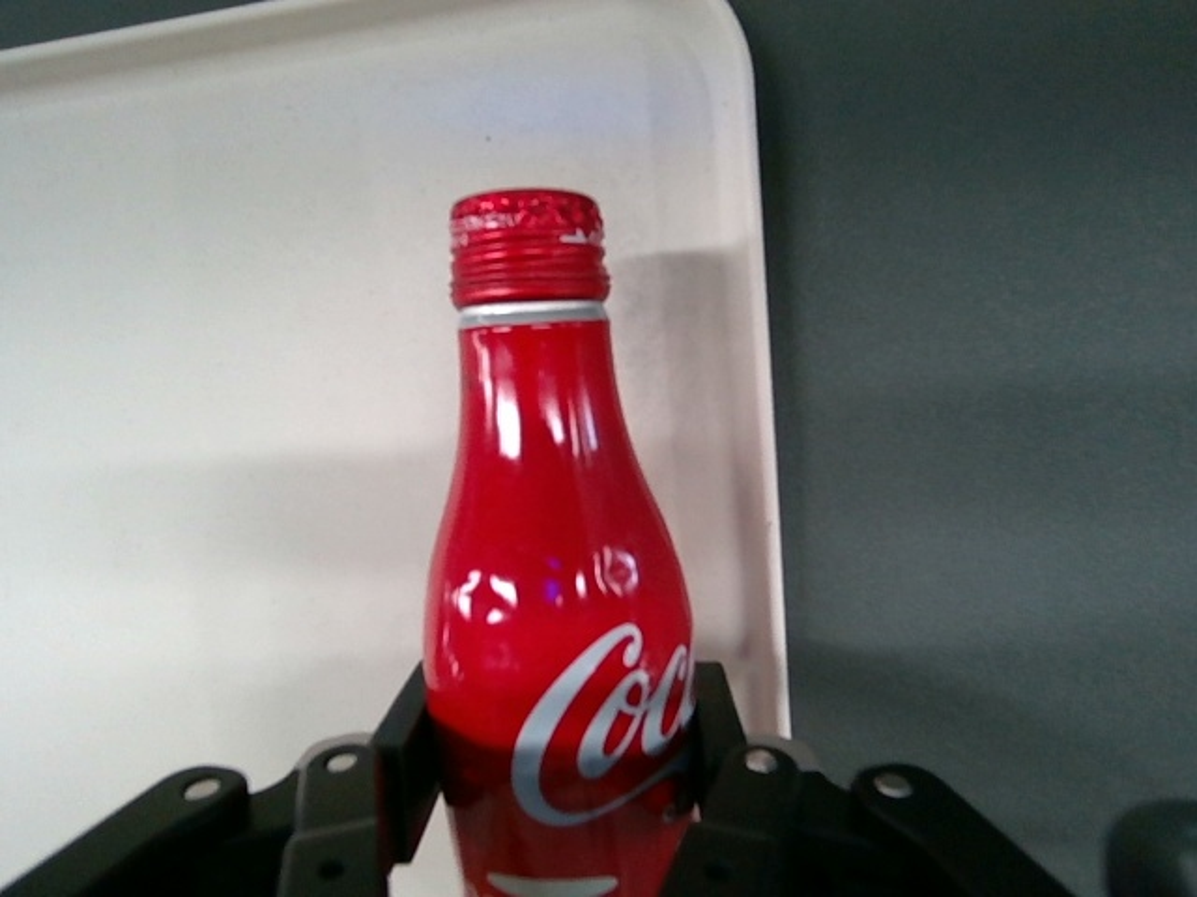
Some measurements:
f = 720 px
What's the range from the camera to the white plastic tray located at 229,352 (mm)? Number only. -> 207
